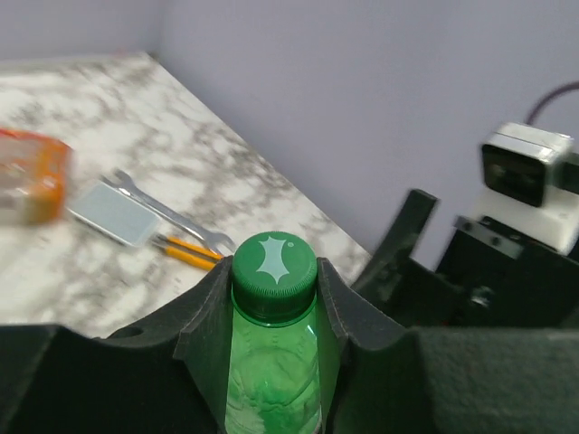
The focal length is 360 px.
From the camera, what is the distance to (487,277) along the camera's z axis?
0.731 feet

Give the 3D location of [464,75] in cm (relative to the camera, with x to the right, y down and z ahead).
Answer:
(28.8, -24.5, 58.9)

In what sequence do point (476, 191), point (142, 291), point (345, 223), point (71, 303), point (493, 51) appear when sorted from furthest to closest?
point (345, 223)
point (476, 191)
point (493, 51)
point (142, 291)
point (71, 303)

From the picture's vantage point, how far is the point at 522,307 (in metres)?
0.20

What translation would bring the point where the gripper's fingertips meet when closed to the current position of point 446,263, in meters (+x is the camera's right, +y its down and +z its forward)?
(0.114, 0.011, 0.097)

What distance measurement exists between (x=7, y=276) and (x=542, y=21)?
77.7 centimetres

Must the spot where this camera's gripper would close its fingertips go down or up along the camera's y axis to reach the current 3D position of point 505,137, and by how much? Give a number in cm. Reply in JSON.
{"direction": "up", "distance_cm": 6.7}

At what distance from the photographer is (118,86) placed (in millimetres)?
676

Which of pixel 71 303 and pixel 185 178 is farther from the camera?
pixel 185 178

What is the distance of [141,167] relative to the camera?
0.58 m

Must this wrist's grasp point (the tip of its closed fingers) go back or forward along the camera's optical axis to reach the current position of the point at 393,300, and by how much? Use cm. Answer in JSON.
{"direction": "forward", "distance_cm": 11.4}

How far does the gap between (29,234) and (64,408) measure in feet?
1.57

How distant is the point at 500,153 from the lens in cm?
20.3

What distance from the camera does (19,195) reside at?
1.268 feet

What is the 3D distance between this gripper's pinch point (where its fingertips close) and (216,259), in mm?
398

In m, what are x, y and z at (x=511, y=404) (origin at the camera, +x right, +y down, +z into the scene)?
(0.019, 0.016, 0.030)

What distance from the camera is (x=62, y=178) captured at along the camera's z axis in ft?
1.36

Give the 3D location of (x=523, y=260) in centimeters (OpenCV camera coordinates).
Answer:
(13.5, 2.3, 20.5)

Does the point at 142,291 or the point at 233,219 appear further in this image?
the point at 233,219

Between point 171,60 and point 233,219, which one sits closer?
point 233,219

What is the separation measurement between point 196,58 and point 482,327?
0.80 m

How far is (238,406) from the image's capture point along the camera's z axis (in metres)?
0.15

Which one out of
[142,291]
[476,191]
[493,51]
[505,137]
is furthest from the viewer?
[476,191]

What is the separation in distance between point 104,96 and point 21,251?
0.35 metres

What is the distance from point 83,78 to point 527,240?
726 millimetres

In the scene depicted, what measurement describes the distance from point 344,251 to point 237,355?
611 mm

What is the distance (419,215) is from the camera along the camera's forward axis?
24.3cm
